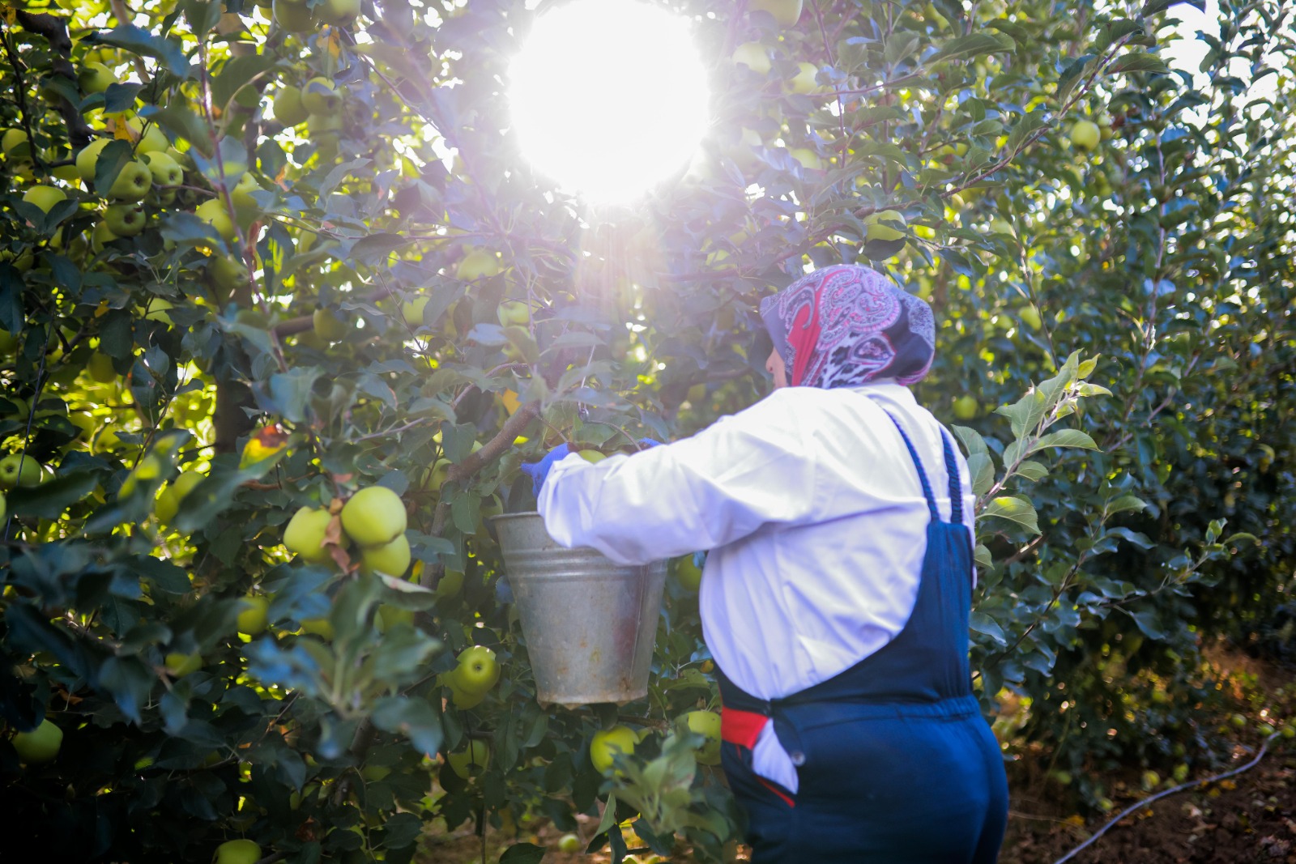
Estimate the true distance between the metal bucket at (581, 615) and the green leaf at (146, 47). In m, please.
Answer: 0.95m
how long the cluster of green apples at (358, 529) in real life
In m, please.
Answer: 0.15m
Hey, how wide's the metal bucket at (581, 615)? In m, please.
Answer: 0.33m
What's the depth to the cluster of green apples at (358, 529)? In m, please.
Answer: 1.43m
